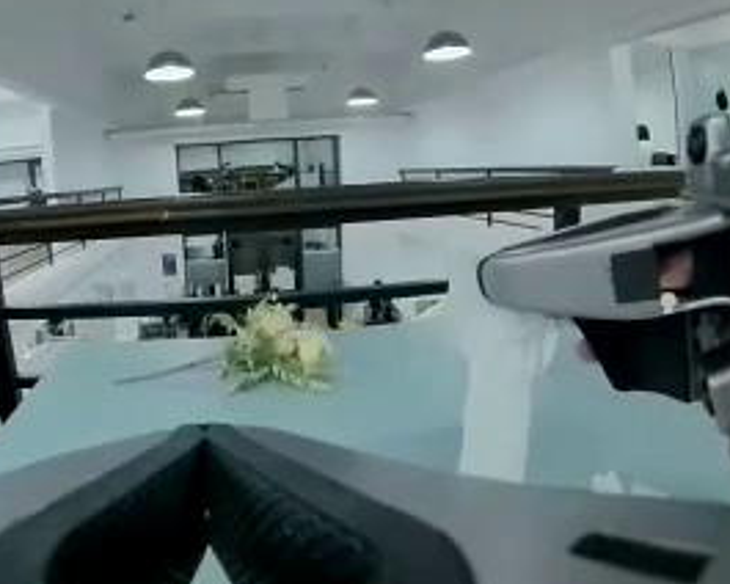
What's the distance from my viewpoint to the spot at pixel (100, 230)?
Options: 1.01 m | 0.48 m | 0.69 m | 1.46 m
0.69 m
What's the distance from my viewpoint to the spot at pixel (15, 111)?
Options: 3.54 m | 1.77 m
3.54 m
What's the distance from my viewpoint to the spot at pixel (224, 53)?
Options: 5.25 m | 2.82 m | 9.78 m | 18.21 m
5.25 m
What's the distance from my viewpoint to the spot at pixel (219, 571)?
Options: 0.29 m | 0.17 m
0.29 m
What's the distance from my viewpoint to the spot at pixel (28, 59)?
Options: 4.04 m | 2.60 m
2.60 m
What's the distance from my viewpoint to the spot at pixel (304, 50)?
Options: 3.11 m | 10.21 m | 18.51 m | 5.64 m
5.64 m
How far are the spot at pixel (100, 230) and the spot at pixel (304, 50) from each other?
Options: 9.40 m | 14.59 m | 6.05 m | 22.66 m
6.05 m
Find the depth of the spot at pixel (100, 6).
Options: 2.01 m | 3.19 m | 1.26 m | 5.08 m
3.19 m
